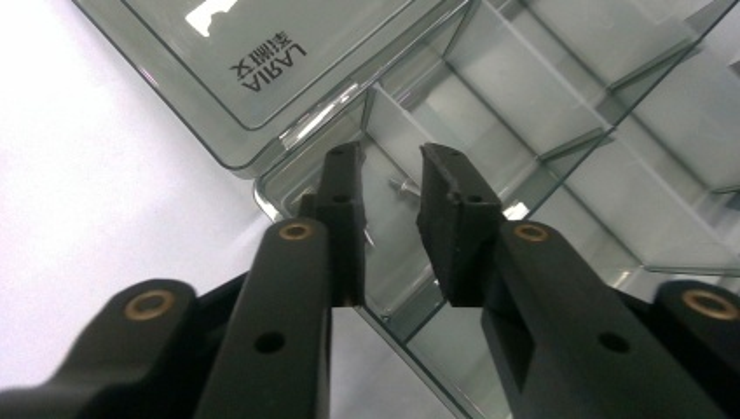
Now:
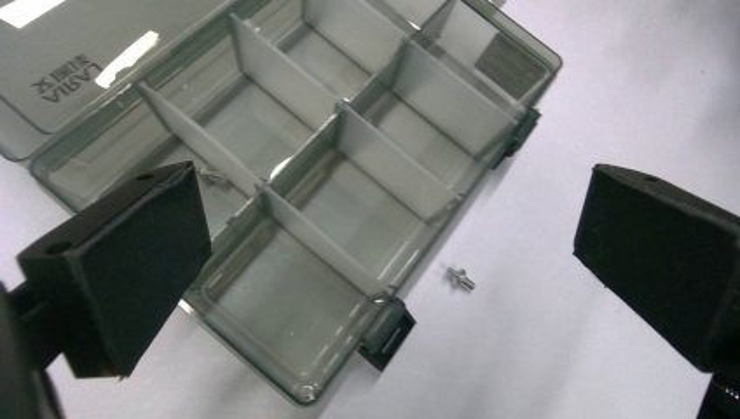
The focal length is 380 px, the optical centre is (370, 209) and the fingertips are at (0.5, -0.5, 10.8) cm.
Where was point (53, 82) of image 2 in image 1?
[252, 66]
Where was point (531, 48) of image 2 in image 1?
out of view
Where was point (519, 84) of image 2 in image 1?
out of view
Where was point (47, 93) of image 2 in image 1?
[247, 79]
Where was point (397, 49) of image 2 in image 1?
[667, 52]
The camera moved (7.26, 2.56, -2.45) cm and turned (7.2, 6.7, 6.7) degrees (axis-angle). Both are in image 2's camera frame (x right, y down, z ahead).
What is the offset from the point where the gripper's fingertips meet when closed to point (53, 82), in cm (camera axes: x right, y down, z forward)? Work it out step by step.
In image 1: (252, 66)
Lens distortion: small
With the camera's turn undone = (252, 66) rotated by (-7.2, -6.7, -6.7) degrees = (193, 130)
Shift in x = 193 - 53 = 140 px
Pixels from centre = 193 - 370 = -177 px
Depth = (focal length × move right - pixels from centre × move ahead) / shift = (380 × 7.26 - (-177) × (-2.45)) / 140 = (2758.8 - 433.65) / 140 = 2325.15 / 140 = 16.6 cm
Right of the camera ≈ -14.0 cm
Down from the camera ≈ -5.6 cm
Offset = (right, down, depth) - fingertips = (-14.0, -5.6, 16.6) - (0.5, -0.5, 10.8) = (-14.5, -5.1, 5.8) cm
Between the fingers? no
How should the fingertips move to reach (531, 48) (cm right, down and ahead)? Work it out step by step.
In image 1: out of view, so can't triangulate
Depth ≈ 19.2 cm
Right of the camera = (x - centre x) × depth / focal length = (531 - 370) × 19.2 / 380 = 8.1 cm
Down from the camera = (y - centre y) × depth / focal length = (48 - 209) × 19.2 / 380 = -8.1 cm
Offset = (right, down, depth) - fingertips = (8.1, -8.1, 19.2) - (0.5, -0.5, 10.8) = (7.6, -7.6, 8.4) cm
Between the fingers? no
